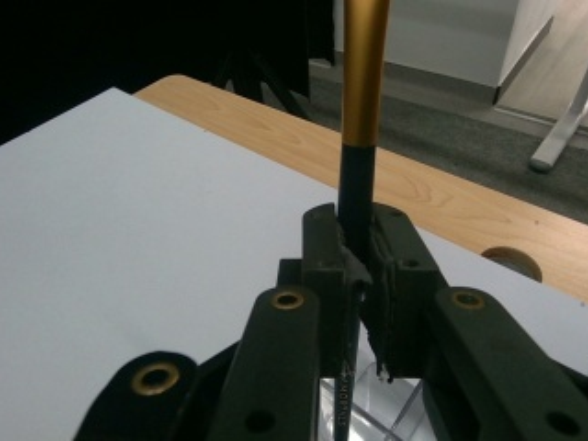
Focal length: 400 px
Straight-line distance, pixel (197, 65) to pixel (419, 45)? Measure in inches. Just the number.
35.0

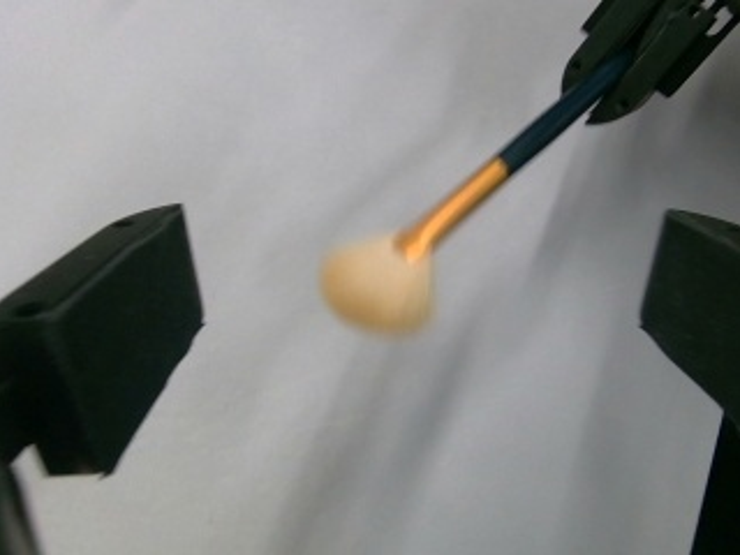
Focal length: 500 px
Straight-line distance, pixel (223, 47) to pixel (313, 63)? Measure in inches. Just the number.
1.7

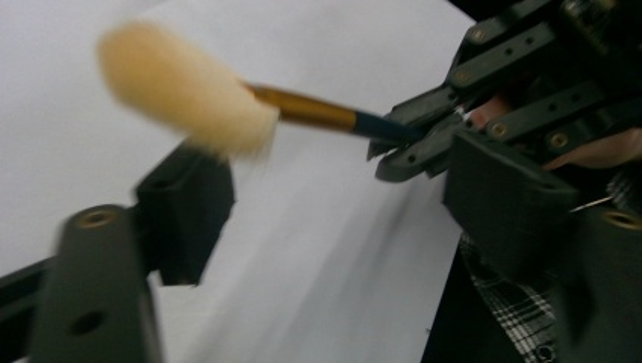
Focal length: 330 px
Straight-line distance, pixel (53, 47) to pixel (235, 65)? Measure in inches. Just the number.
4.5

